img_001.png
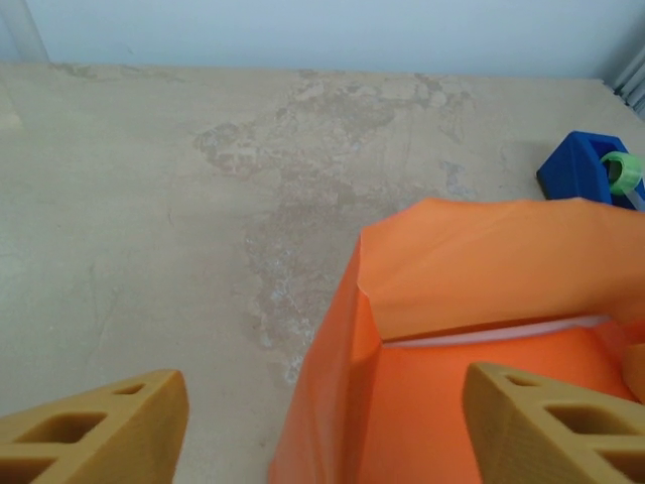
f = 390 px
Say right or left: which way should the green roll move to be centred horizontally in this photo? Left.
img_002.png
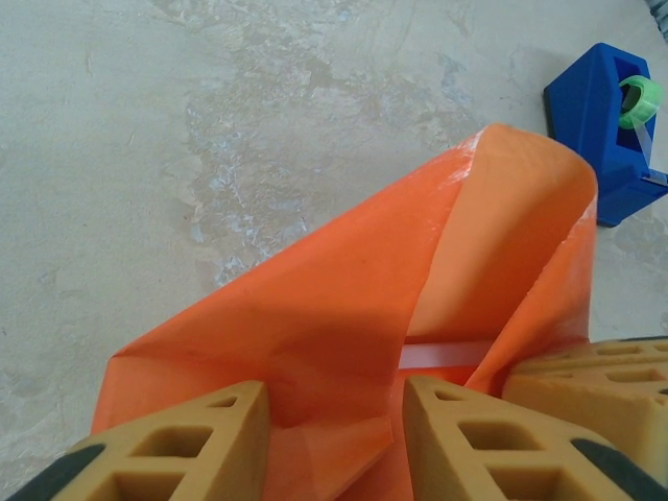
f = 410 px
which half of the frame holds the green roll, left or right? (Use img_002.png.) Right.
